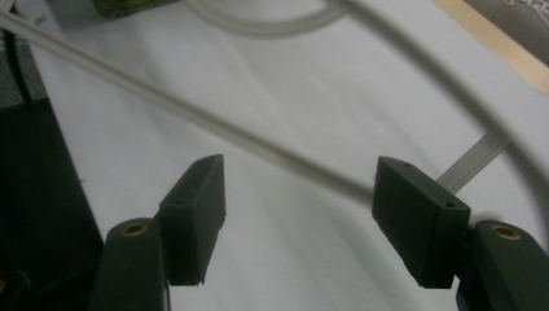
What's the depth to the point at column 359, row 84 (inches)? About 12.7 inches from the camera.
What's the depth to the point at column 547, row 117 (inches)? About 13.4 inches from the camera.
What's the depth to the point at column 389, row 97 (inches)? About 12.6 inches from the camera.
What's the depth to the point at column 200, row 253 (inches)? About 2.9 inches from the camera.
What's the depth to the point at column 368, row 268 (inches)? About 9.0 inches from the camera.
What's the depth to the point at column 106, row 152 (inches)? About 9.7 inches from the camera.
